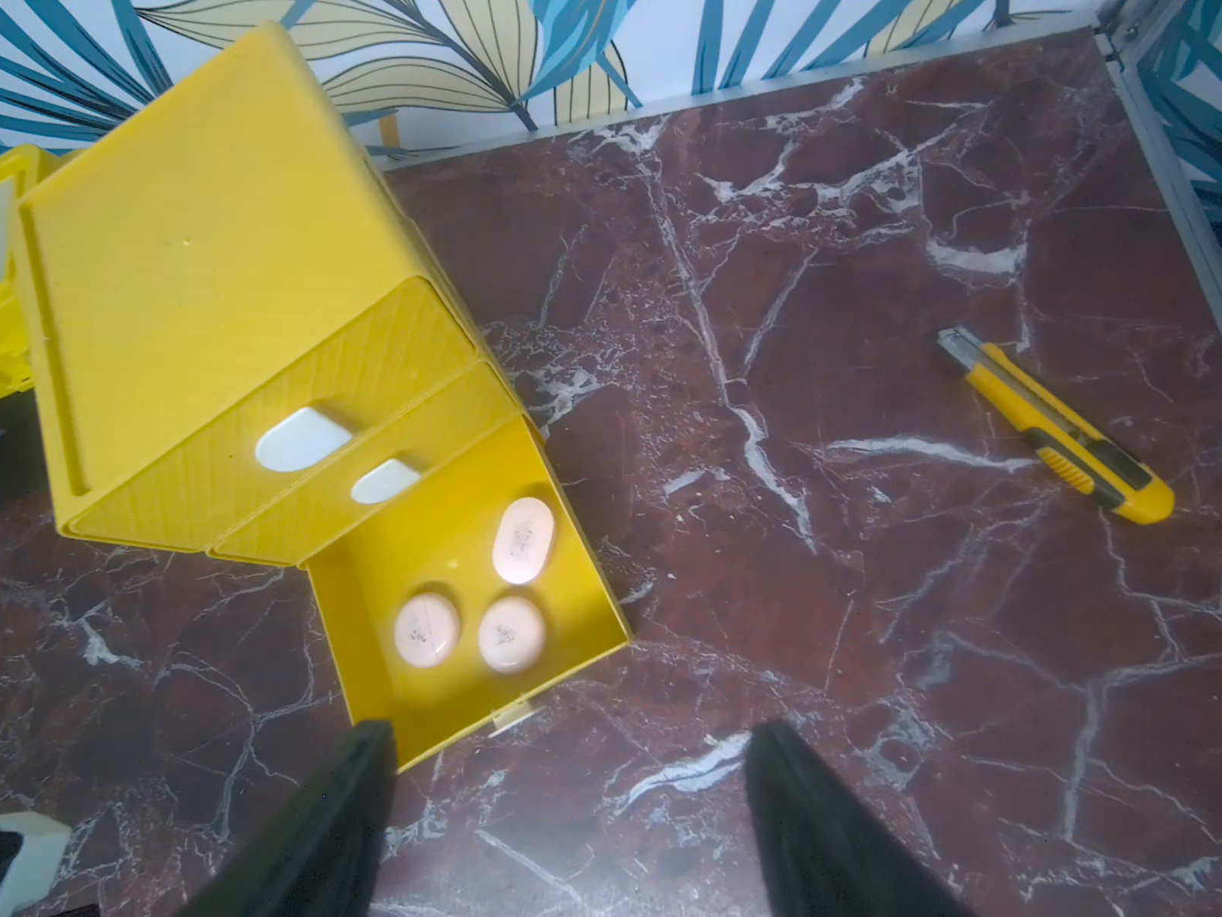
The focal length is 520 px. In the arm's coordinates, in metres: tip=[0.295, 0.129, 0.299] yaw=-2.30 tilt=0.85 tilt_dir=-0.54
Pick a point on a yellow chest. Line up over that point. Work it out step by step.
Yellow chest: pixel (203, 302)
Going straight down, the gripper lands at: (654, 687)
Gap right in the image ≈ -0.189 m
Gap up in the image ≈ 0.160 m
Image right, in the arm's axes = (cos(yaw), sin(yaw)) = (cos(-2.30), sin(-2.30)) = (-0.666, -0.746)
Image up, in the arm's axes = (-sin(yaw), cos(yaw)) = (0.746, -0.666)
Move = gap right × image right + gap up × image up = -0.189 × (-0.666, -0.746) + 0.160 × (0.746, -0.666) = (0.245, 0.034) m
Goal = tip + move = (0.295, 0.129) + (0.245, 0.034) = (0.540, 0.163) m
Distance to move = √(0.245² + 0.034²) = 0.247 m
Lined up already (within 0.02 m)? 0.247 ≥ 0.02, so no
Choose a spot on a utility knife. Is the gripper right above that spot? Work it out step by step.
Utility knife: pixel (1056, 424)
Going straight down, the gripper lands at: (654, 687)
Gap right in the image ≈ 0.271 m
Gap up in the image ≈ 0.152 m
Image right, in the arm's axes = (cos(yaw), sin(yaw)) = (cos(-2.30), sin(-2.30)) = (-0.666, -0.746)
Image up, in the arm's axes = (-sin(yaw), cos(yaw)) = (0.746, -0.666)
Move = gap right × image right + gap up × image up = 0.271 × (-0.666, -0.746) + 0.152 × (0.746, -0.666) = (-0.067, -0.303) m
Goal = tip + move = (0.295, 0.129) + (-0.067, -0.303) = (0.228, -0.174) m
Distance to move = √((-0.067)² + (-0.303)²) = 0.310 m
Lined up (within 0.02 m)? 0.310 ≥ 0.02, so no
